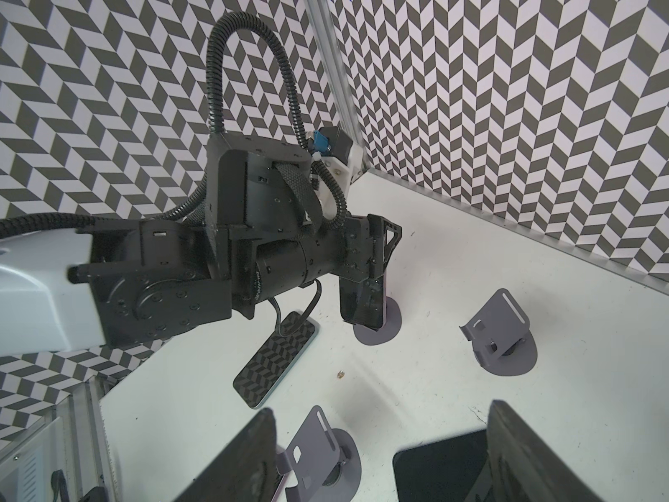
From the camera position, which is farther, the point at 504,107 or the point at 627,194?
the point at 504,107

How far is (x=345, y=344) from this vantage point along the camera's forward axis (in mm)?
451

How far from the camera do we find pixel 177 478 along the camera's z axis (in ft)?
1.34

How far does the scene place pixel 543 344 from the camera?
359 millimetres

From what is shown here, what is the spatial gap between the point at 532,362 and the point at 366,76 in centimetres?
55.8

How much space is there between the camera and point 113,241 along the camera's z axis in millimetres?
196

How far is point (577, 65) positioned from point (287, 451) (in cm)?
52.8

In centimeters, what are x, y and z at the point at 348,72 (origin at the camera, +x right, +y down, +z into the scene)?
(3.6, -35.8, 61.5)

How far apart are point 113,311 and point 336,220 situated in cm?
17.9

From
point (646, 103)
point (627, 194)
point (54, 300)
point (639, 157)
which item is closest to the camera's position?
point (54, 300)

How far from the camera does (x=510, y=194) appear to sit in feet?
1.50

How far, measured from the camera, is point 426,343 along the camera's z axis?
41.0cm

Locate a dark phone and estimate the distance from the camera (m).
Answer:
(442,469), 0.311 m

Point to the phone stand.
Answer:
[381, 333]

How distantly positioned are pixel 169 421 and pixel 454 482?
43.2cm

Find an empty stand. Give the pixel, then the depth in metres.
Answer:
[315, 452], 0.288 metres

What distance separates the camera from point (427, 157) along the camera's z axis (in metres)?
0.57

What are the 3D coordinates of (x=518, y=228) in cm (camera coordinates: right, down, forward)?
(33.3, -3.8, 47.8)

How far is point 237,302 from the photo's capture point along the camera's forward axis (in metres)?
0.23

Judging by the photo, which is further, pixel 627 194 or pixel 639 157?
pixel 627 194
